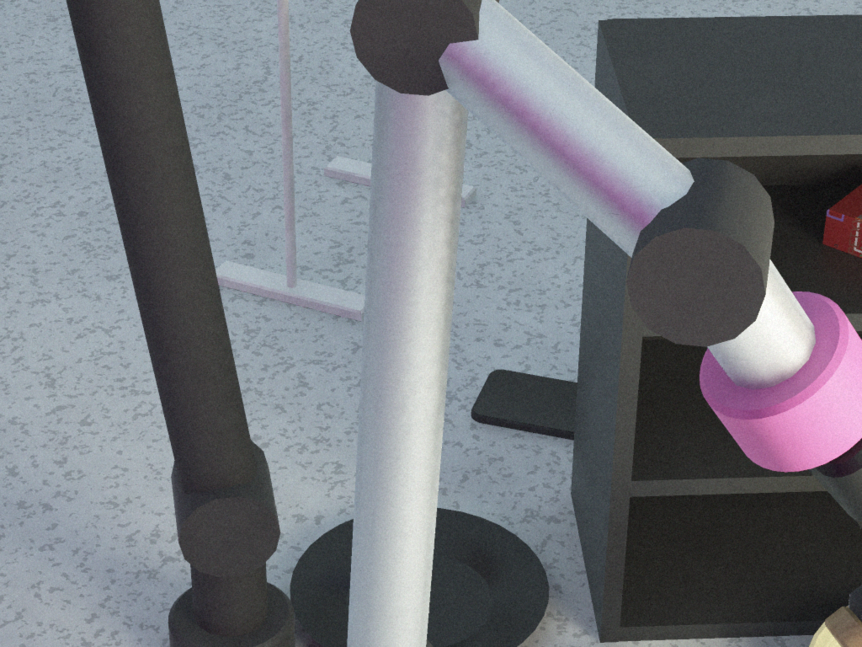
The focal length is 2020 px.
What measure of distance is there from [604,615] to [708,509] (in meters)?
0.17

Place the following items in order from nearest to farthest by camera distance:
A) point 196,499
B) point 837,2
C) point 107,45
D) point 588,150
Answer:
1. point 588,150
2. point 107,45
3. point 196,499
4. point 837,2

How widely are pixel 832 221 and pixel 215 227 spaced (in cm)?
77.7

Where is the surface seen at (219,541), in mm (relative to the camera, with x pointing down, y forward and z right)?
(149, 1381, -145)

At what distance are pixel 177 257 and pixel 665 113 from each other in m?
0.33

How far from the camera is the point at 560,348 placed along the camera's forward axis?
182.9cm

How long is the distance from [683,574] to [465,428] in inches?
10.47

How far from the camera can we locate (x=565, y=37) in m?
2.40

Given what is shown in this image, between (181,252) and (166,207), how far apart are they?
0.03 metres

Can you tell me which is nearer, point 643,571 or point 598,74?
point 598,74

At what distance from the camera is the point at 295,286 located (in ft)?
6.21

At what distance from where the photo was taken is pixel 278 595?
148.2cm

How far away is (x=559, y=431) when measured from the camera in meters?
1.71

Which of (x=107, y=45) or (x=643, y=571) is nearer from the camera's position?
(x=107, y=45)

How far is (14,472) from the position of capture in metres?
1.66

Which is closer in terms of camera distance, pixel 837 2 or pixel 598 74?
pixel 598 74

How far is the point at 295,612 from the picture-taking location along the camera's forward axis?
1493 millimetres

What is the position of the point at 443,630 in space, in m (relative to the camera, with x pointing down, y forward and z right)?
(0.228, 1.497, 0.009)

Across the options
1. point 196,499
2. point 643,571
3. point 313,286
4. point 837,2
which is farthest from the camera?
point 837,2

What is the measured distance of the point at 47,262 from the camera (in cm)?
194.9

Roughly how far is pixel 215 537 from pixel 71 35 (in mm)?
1157

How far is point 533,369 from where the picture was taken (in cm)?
180.0

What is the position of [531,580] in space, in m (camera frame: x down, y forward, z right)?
(0.195, 1.531, 0.076)
